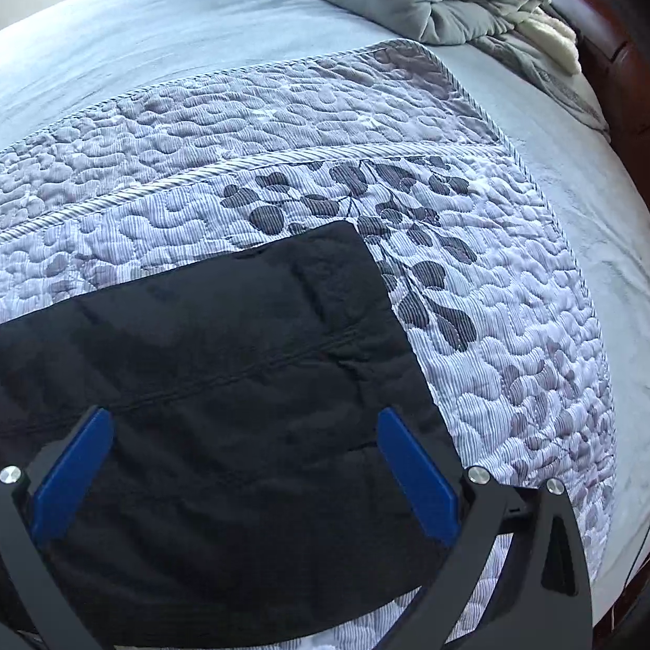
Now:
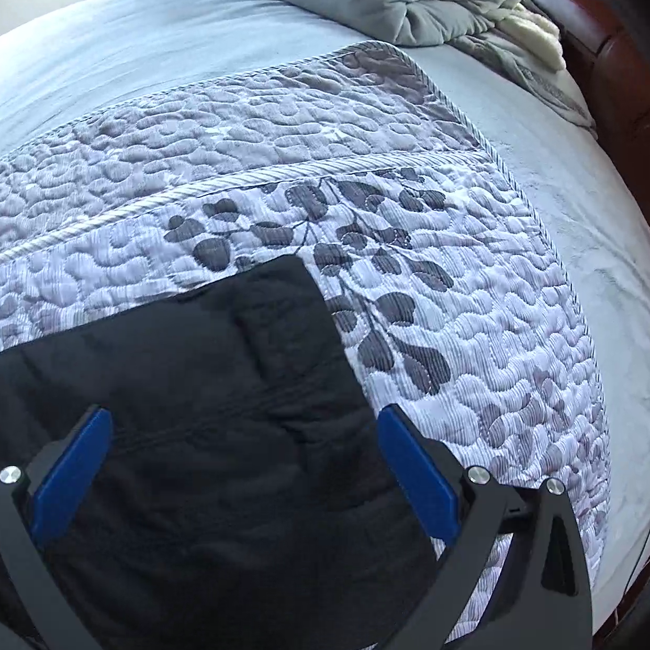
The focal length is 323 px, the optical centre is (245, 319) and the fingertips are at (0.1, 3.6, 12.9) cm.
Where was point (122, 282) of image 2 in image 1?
[180, 242]
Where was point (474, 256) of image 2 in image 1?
[494, 237]
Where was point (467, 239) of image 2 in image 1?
[488, 222]
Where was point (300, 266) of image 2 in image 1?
[352, 229]
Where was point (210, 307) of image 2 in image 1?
[272, 261]
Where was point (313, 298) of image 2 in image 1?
[365, 256]
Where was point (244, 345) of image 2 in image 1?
[304, 294]
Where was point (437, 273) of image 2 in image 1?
[463, 248]
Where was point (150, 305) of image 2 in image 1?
[211, 260]
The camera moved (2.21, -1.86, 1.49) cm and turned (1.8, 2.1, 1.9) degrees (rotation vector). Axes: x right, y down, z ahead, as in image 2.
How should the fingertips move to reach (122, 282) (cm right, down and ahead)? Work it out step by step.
Match in image 1: (180, 242)
Lens distortion: too large to triangulate
Depth by eye ≈ 17.4 cm
Right of the camera ≈ -7.0 cm
Down from the camera ≈ -2.1 cm
Offset = (right, down, depth) − fingertips = (-7.0, -2.1, 17.4) − (0.1, 3.6, 12.9) = (-7.1, -5.7, 4.5) cm
Between the fingers? no
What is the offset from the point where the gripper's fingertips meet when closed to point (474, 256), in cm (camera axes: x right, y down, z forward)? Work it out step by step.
Match in image 1: (494, 237)
Lens distortion: too large to triangulate
Depth by eye ≈ 16.9 cm
Right of the camera ≈ 15.0 cm
Down from the camera ≈ -4.1 cm
Offset = (right, down, depth) − fingertips = (15.0, -4.1, 16.9) − (0.1, 3.6, 12.9) = (14.9, -7.7, 4.0) cm
Between the fingers? no
